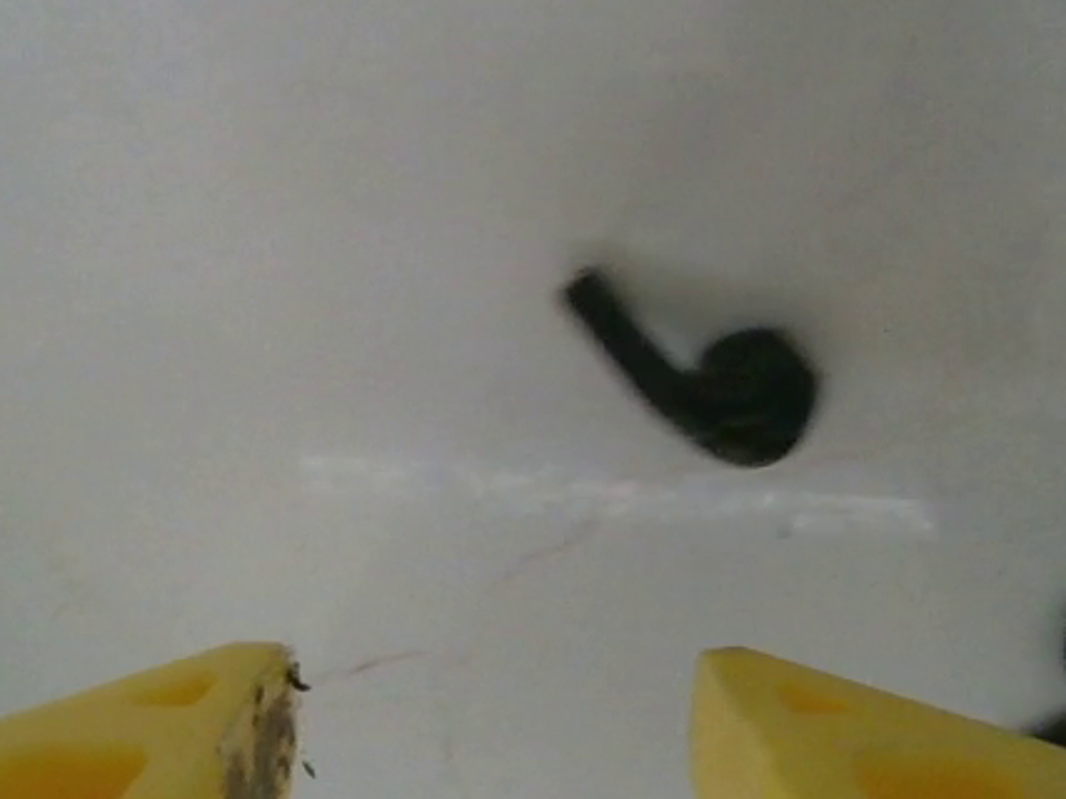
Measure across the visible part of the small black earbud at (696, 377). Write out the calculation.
Real size ≈ 2.6 cm
Edges: (600, 345), (809, 415)
Size in the image = sqrt((809 - 600)^2 + (415 - 345)^2) = 220 px
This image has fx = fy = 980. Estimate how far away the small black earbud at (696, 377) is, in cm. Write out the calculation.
Depth = focal length * real size / size in the image = 980 * 2.6 / 220 = 11.6 cm
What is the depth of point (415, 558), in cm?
14.8
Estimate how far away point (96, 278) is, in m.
0.15
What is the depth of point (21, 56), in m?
0.14
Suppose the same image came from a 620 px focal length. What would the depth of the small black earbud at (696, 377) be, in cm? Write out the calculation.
Depth = focal length * real size / size in the image = 620 * 2.6 / 220 = 7.3 cm
